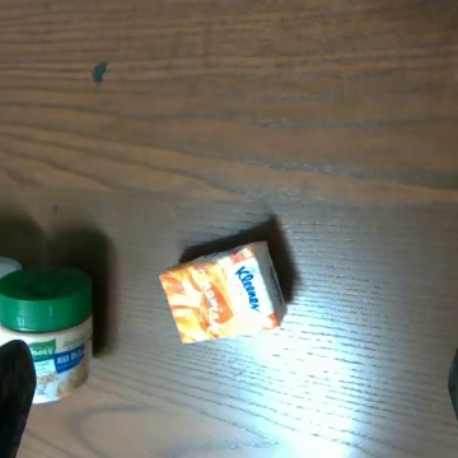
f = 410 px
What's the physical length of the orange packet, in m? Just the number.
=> 0.074
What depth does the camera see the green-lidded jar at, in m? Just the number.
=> 0.284
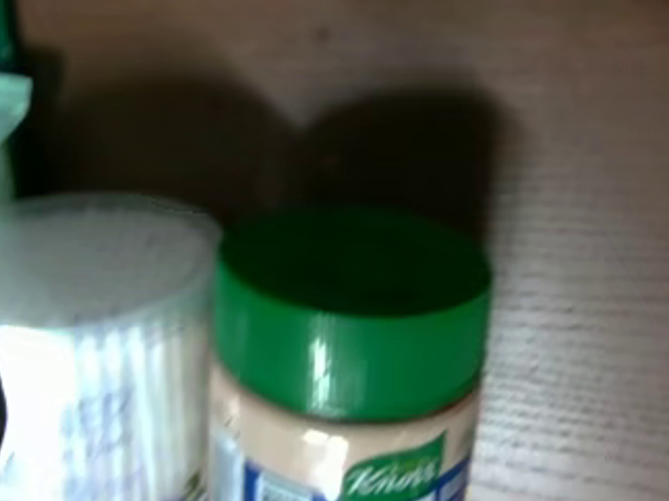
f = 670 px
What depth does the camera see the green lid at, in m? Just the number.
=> 0.144
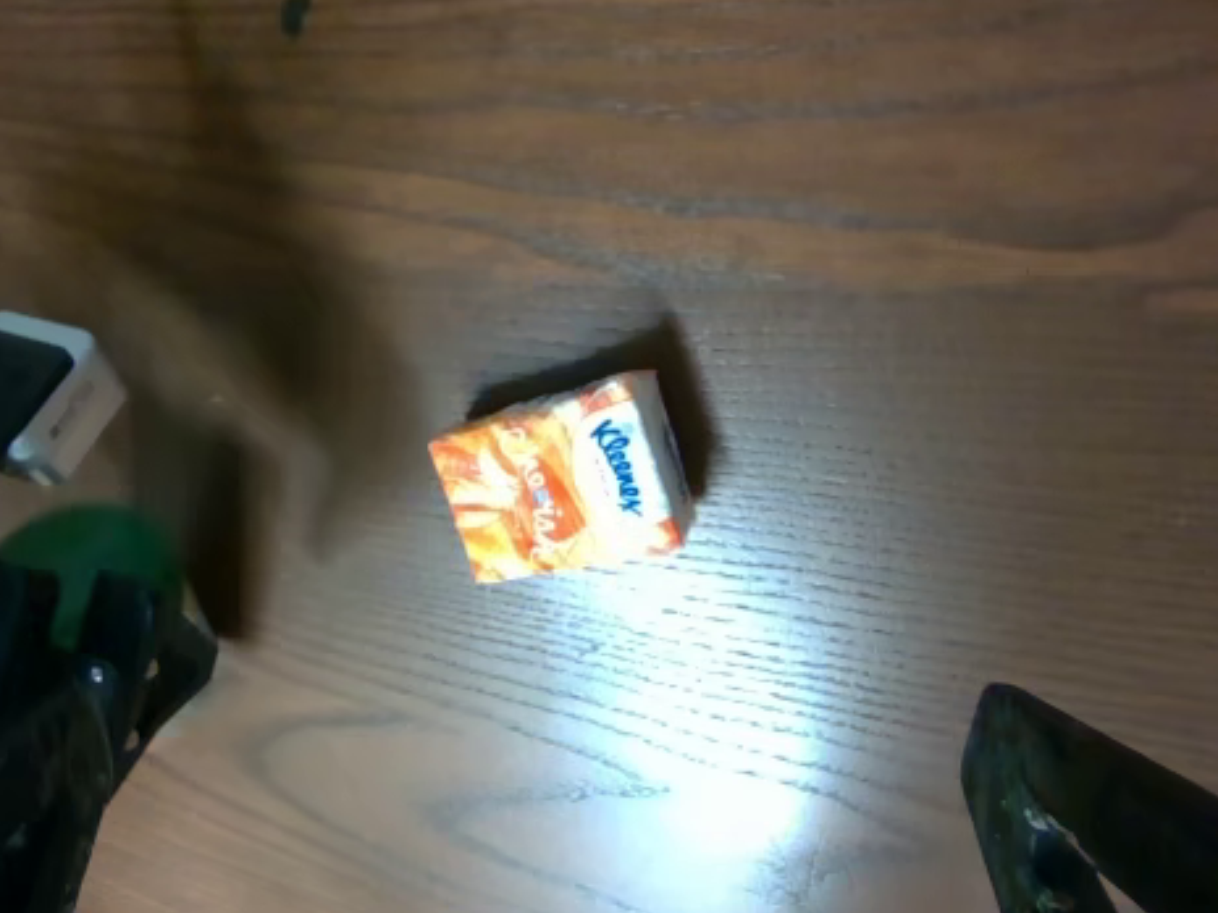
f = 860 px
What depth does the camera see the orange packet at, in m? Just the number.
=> 0.252
